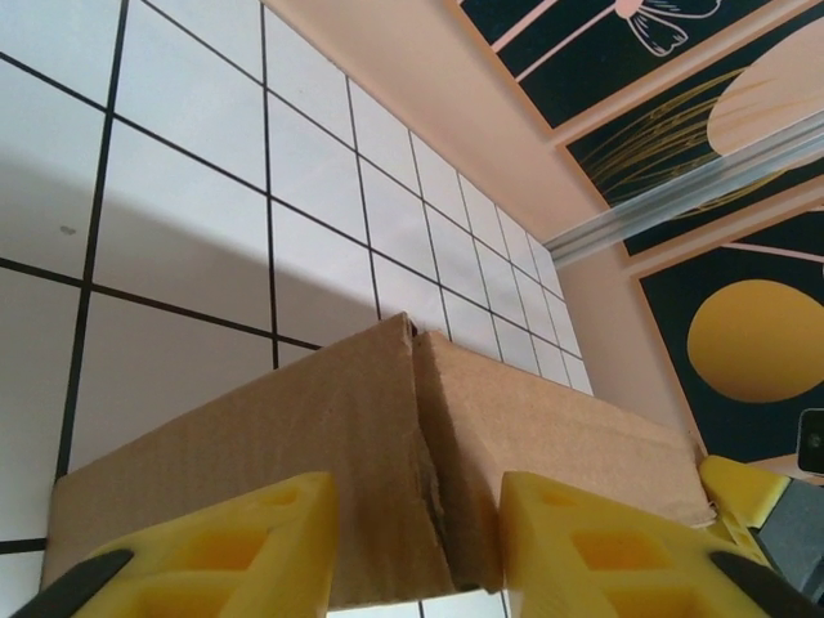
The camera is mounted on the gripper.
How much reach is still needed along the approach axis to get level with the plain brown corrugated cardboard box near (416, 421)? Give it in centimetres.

0.6 cm

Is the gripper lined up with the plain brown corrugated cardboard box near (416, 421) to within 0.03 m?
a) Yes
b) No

a

